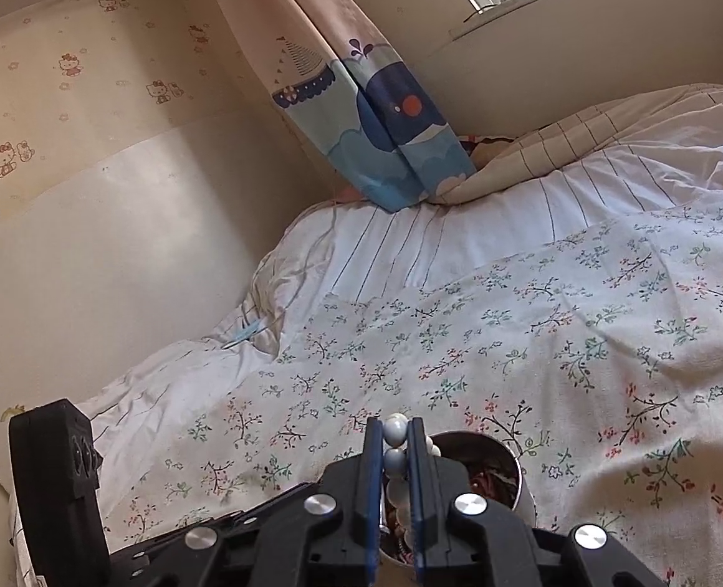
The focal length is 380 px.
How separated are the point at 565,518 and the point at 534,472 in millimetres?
46

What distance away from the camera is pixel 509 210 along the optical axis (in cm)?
67.9

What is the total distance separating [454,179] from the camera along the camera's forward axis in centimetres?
89.2

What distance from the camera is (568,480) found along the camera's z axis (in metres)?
0.20

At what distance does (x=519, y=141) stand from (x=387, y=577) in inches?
36.82

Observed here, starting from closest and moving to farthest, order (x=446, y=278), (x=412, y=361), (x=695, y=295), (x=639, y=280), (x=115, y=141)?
(x=695, y=295) → (x=639, y=280) → (x=412, y=361) → (x=446, y=278) → (x=115, y=141)

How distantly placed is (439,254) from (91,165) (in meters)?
0.89

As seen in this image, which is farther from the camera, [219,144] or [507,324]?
[219,144]

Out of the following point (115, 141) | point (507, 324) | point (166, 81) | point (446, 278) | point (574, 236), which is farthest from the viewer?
point (166, 81)

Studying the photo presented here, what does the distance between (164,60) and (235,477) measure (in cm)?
128.6

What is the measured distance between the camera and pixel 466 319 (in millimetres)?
439

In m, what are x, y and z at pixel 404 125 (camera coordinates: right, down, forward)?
(0.100, -0.430, 0.910)

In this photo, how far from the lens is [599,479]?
16.9 centimetres

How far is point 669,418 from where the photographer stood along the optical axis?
0.16m

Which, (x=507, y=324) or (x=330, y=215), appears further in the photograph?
(x=330, y=215)

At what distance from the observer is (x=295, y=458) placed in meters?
0.39

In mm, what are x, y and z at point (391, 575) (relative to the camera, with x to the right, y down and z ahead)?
(16, 184, 202)

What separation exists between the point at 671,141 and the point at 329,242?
28.59 inches

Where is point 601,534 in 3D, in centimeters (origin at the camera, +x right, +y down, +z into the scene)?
(4.8, 4.8, 5.5)

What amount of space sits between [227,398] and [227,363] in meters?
0.14

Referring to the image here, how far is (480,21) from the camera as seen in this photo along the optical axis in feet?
2.65

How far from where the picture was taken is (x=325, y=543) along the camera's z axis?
0.218 feet

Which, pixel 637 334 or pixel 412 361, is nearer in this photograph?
pixel 637 334
